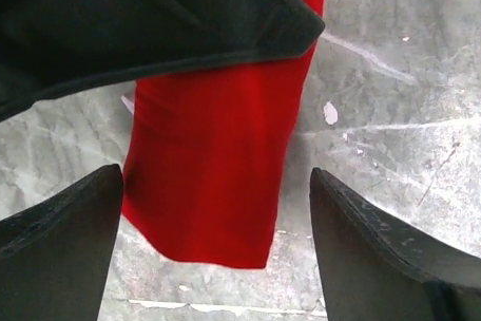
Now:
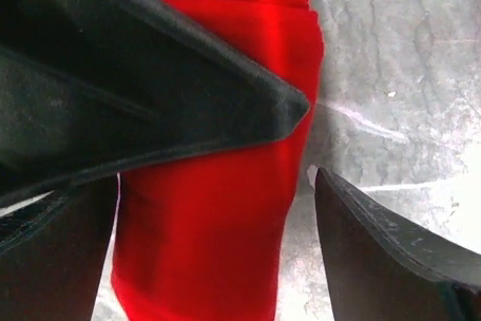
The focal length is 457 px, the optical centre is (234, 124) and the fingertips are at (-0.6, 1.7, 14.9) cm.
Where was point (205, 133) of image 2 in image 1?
[238, 42]
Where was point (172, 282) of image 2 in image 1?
[187, 193]
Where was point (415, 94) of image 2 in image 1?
[426, 40]
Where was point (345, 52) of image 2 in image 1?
out of view
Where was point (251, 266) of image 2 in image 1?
[259, 180]
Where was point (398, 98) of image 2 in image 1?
[411, 43]
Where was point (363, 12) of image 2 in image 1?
out of view
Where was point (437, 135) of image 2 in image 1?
[443, 79]
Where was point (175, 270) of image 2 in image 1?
[191, 181]
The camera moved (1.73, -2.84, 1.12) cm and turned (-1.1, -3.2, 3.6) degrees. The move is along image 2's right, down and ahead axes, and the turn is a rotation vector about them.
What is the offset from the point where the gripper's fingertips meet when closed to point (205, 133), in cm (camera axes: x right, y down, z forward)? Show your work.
Same point in image 1: (238, 42)
Lens distortion: small
Without the rotation = (238, 42) rotated by (1.1, 3.2, -3.6) degrees = (258, 32)
Parallax in y = 32 − 133 = -101 px
Pixels from centre = 32 − 124 = -92 px
Depth = (focal length × move down − pixels from centre × move ahead) ÷ parallax = (457 × (-2.84) − (-92) × 1.12) ÷ (-101) = (-1297.88 − (-103.04)) ÷ (-101) = -1194.84 ÷ (-101) = 11.8 cm
Right of the camera = (x − centre x) × depth ÷ focal length = (205 − 234) × 11.8 ÷ 457 = -0.7 cm
Down from the camera = (y − centre y) × depth ÷ focal length = (133 − 124) × 11.8 ÷ 457 = 0.2 cm
From the fingertips = (right, down, depth) − fingertips = (-0.7, 0.2, 11.8) − (-0.6, 1.7, 14.9) = (-0.1, -1.5, -3.1) cm
If I closed now, would that point be between the fingertips? no
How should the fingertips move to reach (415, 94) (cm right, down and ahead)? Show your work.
Same point in image 1: (426, 40)
Lens distortion: small
Without the rotation = (426, 40) rotated by (1.1, 3.2, -3.6) degrees = (451, 16)
Parallax in y = 16 − 94 = -78 px
Pixels from centre = 16 − 124 = -108 px
Depth = (focal length × move down − pixels from centre × move ahead) ÷ parallax = (457 × (-2.84) − (-108) × 1.12) ÷ (-78) = (-1297.88 − (-120.96)) ÷ (-78) = -1176.92 ÷ (-78) = 15.1 cm
Right of the camera = (x − centre x) × depth ÷ focal length = (415 − 234) × 15.1 ÷ 457 = 6.0 cm
Down from the camera = (y − centre y) × depth ÷ focal length = (94 − 124) × 15.1 ÷ 457 = -1.0 cm
From the fingertips = (right, down, depth) − fingertips = (6.0, -1.0, 15.1) − (-0.6, 1.7, 14.9) = (6.6, -2.7, 0.2) cm
If I closed now, would that point be between the fingertips? no
